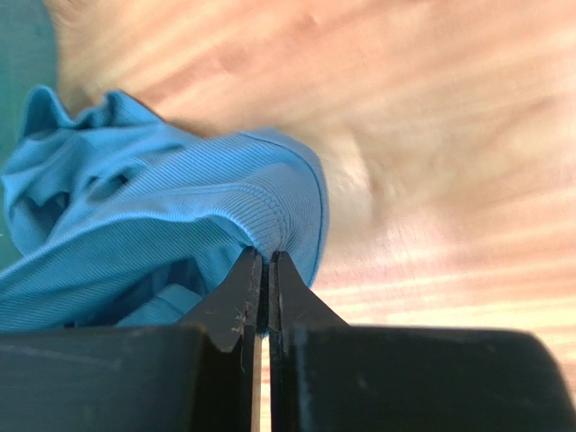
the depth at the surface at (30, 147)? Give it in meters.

The depth is 0.276 m.

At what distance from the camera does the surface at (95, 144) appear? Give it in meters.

It's roughly 0.284 m from the lens.

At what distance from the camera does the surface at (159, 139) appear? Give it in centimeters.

About 25.9 cm.

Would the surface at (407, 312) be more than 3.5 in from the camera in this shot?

yes

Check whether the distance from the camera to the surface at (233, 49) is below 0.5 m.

yes

